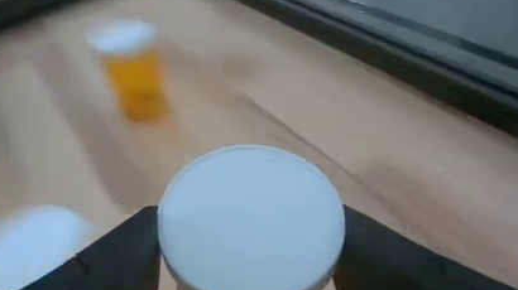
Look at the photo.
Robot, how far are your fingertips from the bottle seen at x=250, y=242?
roughly 2.0 cm
